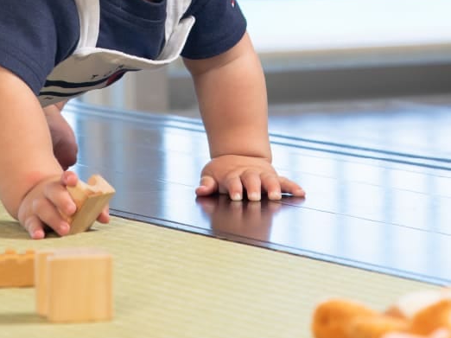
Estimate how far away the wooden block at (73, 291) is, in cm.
153.0
